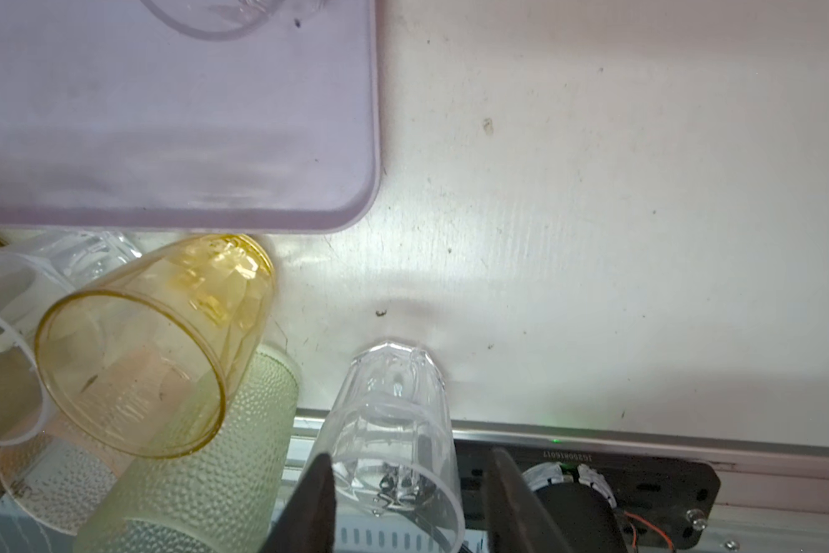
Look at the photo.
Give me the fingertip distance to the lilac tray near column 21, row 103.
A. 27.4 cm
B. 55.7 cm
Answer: A
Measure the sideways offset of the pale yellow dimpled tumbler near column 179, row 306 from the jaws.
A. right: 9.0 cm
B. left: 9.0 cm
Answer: B
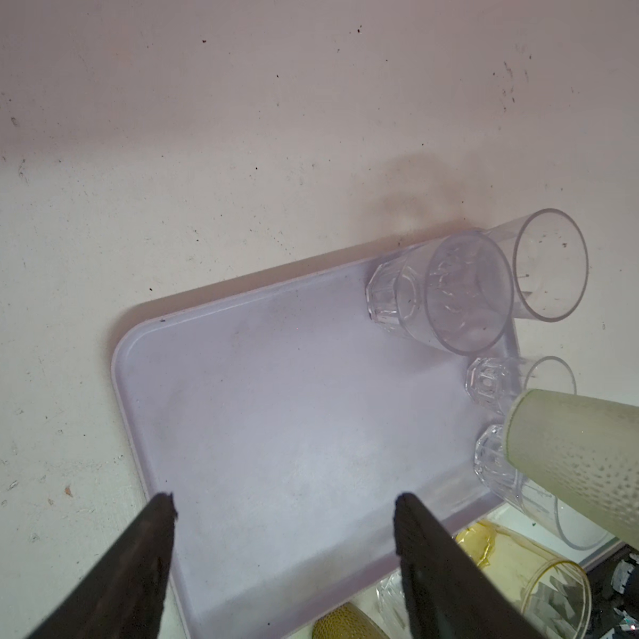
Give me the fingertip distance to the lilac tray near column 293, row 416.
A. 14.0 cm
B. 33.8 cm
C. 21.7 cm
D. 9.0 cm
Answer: C
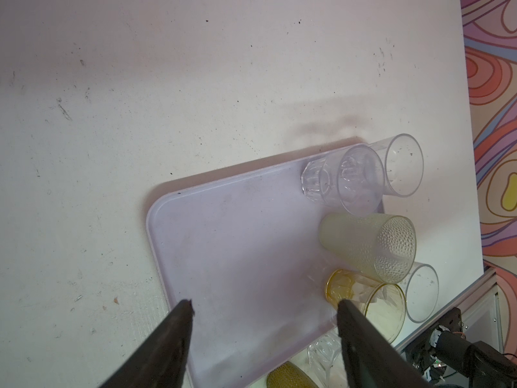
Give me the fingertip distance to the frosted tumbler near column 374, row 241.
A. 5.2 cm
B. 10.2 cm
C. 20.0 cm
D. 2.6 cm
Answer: C
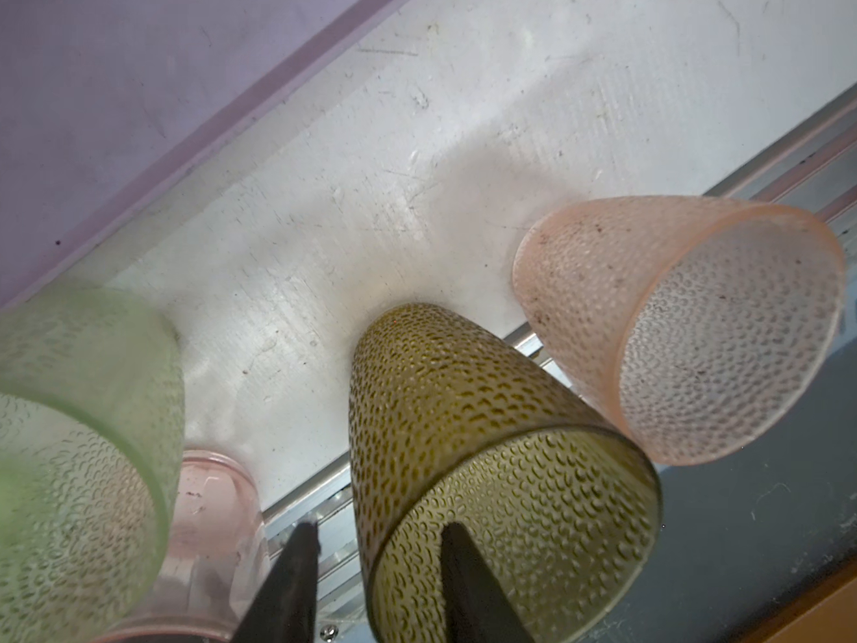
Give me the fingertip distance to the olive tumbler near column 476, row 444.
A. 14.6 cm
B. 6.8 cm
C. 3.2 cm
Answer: C
